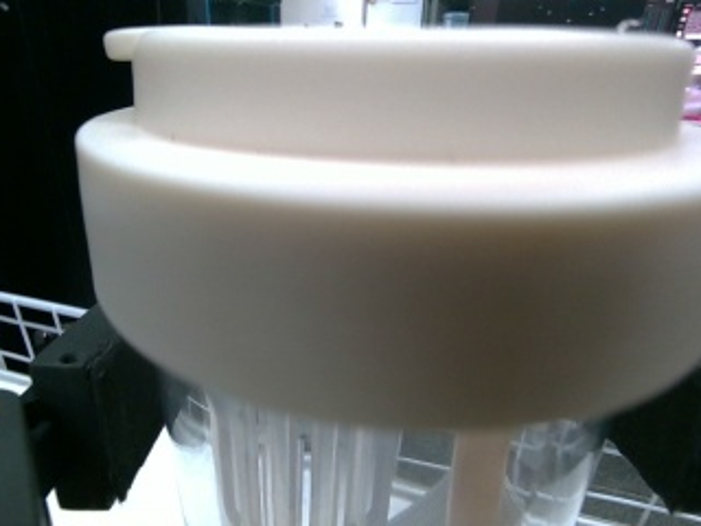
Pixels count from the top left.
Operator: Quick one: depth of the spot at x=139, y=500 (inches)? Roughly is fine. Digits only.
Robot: 8
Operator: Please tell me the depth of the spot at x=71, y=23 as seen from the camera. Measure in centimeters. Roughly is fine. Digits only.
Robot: 107
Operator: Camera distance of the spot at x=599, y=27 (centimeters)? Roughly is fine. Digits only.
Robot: 163
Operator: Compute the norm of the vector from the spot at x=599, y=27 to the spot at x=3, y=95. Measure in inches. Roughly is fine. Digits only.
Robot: 70
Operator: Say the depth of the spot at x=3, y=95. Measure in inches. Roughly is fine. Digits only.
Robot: 40
